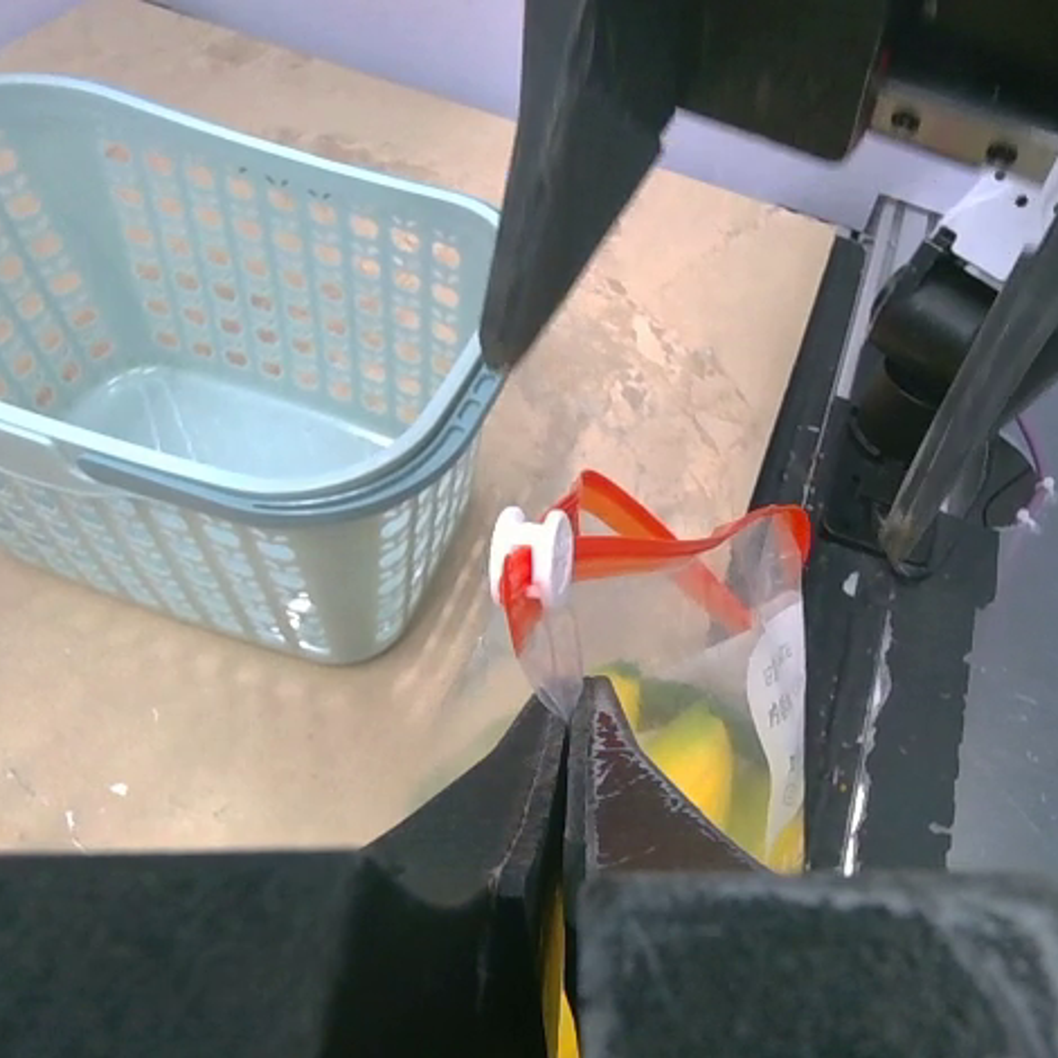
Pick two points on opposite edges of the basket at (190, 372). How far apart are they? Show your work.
True size: about 22.5 cm
Opposite edges: (94, 586), (232, 134)
Apparent size = sqrt((232 - 94)^2 + (586 - 134)^2) = 473 px
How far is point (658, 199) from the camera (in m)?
0.731
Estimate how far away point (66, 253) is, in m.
0.459
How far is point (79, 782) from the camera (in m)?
0.392
